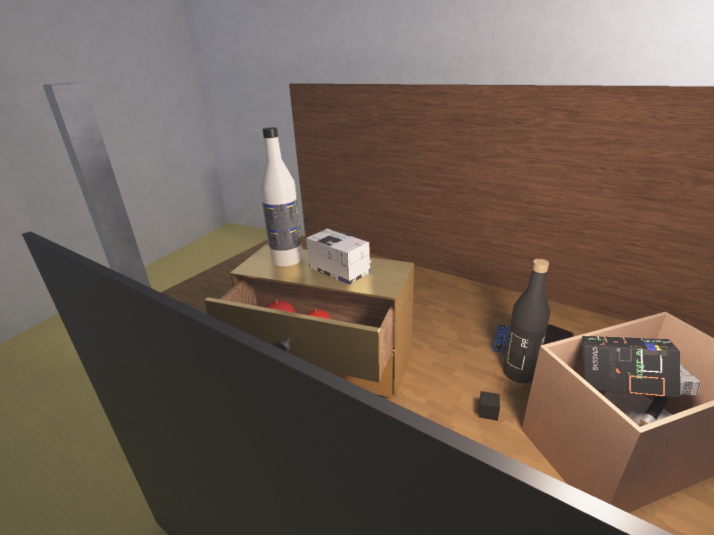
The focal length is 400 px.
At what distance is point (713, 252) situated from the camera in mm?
1080

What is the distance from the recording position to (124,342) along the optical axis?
3.014 ft

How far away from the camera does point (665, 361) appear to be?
64.0 centimetres

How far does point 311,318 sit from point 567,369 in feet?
1.48

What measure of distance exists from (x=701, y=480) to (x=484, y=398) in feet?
1.26

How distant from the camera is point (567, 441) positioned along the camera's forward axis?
0.71m

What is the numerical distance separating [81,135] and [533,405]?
5.939 feet

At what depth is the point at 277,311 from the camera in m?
0.79

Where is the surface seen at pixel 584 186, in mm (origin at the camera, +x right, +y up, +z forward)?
(670, 238, 1191)

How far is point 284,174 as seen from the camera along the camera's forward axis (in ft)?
2.81

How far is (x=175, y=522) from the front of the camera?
1.42 m

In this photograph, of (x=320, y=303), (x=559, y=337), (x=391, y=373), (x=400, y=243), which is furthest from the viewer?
(x=400, y=243)

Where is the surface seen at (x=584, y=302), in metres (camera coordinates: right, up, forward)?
(0.749, -0.116, 1.330)

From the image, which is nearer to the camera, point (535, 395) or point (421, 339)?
point (535, 395)

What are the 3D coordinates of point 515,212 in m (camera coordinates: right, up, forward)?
(0.525, 0.182, 1.337)

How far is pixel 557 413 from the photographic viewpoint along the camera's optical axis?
28.24 inches

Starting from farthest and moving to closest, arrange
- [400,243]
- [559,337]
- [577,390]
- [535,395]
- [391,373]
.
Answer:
[400,243] → [559,337] → [391,373] → [535,395] → [577,390]

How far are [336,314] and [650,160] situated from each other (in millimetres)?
928

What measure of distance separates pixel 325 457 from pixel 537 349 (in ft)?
1.80

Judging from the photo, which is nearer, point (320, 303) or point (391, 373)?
point (391, 373)

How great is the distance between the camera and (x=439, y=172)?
143.2 cm

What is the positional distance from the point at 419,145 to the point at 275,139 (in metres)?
0.74
